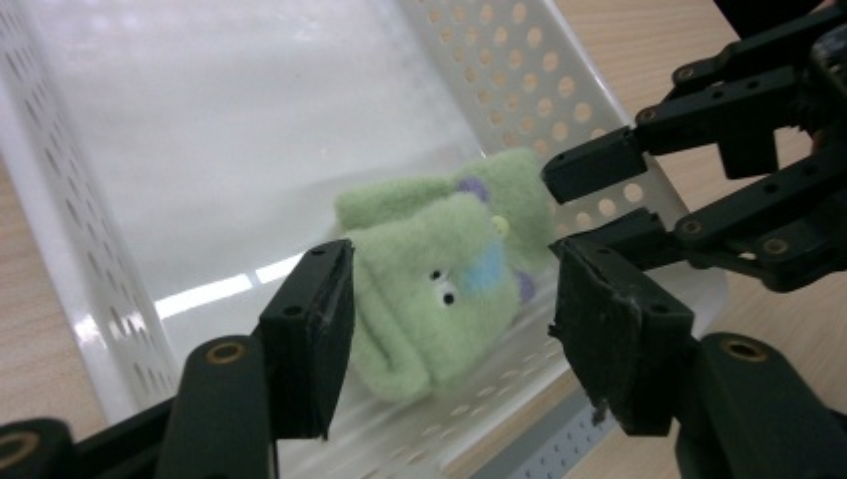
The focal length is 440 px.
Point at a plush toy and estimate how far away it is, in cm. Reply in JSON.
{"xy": [450, 234], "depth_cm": 16.6}
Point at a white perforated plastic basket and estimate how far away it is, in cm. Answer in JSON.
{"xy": [200, 114], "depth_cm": 20.2}
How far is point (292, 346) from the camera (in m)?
0.069
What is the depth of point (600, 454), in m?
0.224
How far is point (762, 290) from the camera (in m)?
0.334
